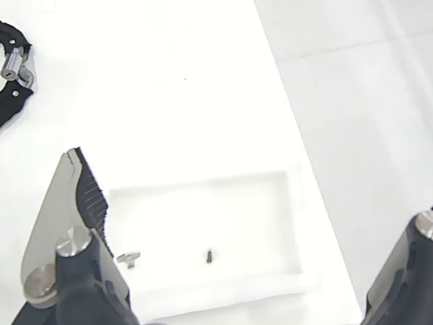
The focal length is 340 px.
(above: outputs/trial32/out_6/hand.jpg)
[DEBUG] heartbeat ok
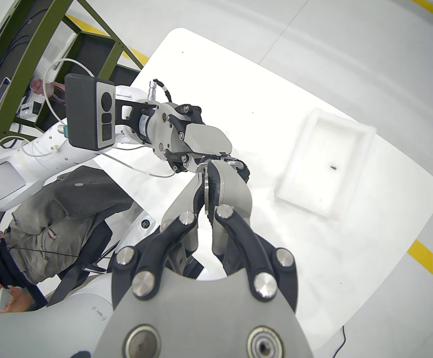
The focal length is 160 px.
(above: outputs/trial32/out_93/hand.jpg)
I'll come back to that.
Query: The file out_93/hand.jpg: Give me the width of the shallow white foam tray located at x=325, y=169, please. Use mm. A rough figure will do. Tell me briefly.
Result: 174 mm wide.
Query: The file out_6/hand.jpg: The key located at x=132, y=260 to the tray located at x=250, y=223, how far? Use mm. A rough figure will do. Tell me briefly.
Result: Best guess: 144 mm.
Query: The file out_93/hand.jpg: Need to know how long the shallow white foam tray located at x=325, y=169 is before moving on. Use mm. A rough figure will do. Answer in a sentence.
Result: I'd guess 260 mm.
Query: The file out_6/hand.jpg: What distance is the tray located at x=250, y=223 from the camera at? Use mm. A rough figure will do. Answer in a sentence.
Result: The camera is 420 mm from the tray located at x=250, y=223.
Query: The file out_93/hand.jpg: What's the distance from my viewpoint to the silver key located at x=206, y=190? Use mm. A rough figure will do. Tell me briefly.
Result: Looks like 111 mm.
